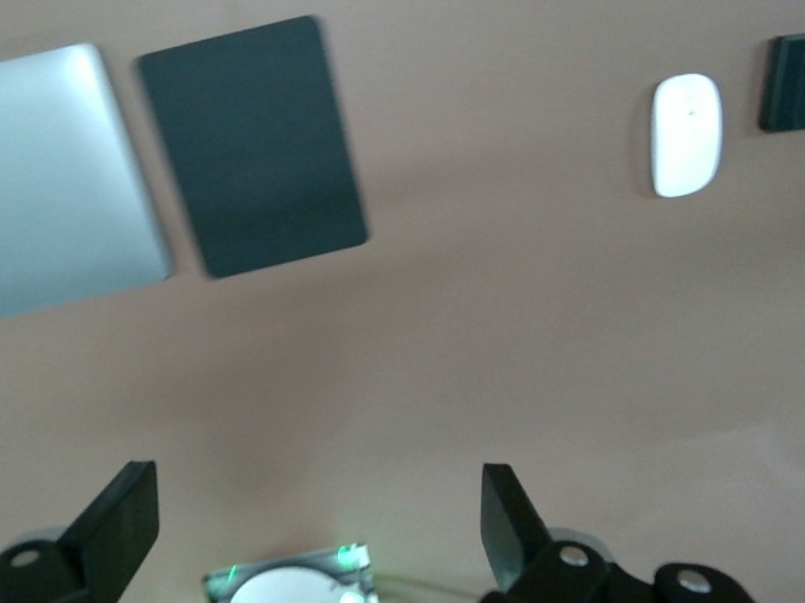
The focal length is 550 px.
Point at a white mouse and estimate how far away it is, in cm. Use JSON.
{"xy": [686, 121], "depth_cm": 50.0}
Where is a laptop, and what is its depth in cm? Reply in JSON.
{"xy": [24, 206], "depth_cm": 47.8}
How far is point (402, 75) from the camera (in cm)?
47.9
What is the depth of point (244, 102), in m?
0.474
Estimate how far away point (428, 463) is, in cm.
62.3
